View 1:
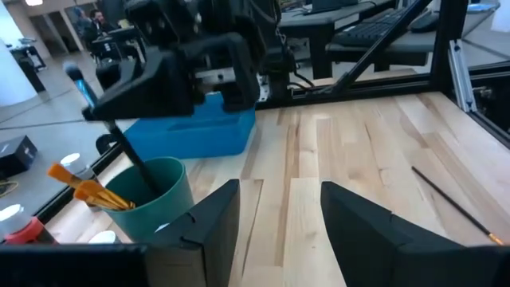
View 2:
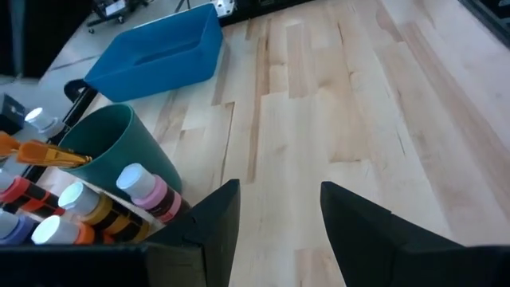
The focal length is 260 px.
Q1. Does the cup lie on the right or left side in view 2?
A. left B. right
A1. A

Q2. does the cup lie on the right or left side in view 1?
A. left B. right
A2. A

